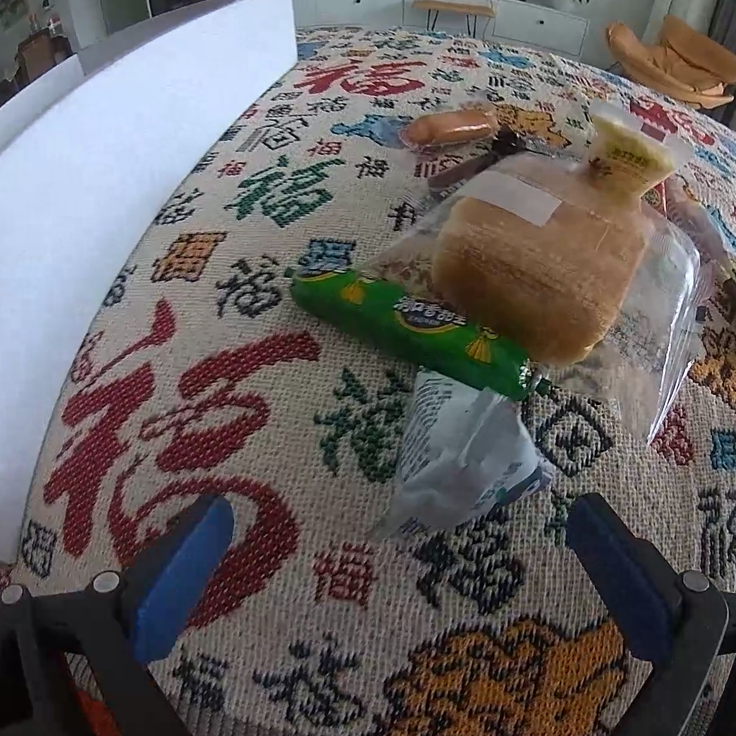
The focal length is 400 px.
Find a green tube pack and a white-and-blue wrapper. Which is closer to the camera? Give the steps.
Green tube pack: at (413, 325), depth ≈ 13.1 cm
White-and-blue wrapper: at (461, 460), depth ≈ 9.3 cm
Compare the depths: 9.3 < 13.1
Closer to the camera: white-and-blue wrapper
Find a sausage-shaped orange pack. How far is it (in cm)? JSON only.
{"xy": [455, 126], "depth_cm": 21.6}
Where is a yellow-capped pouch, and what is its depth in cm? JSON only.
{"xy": [629, 160], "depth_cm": 12.0}
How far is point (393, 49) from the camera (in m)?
0.346
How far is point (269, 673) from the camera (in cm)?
9.5
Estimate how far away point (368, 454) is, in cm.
13.1
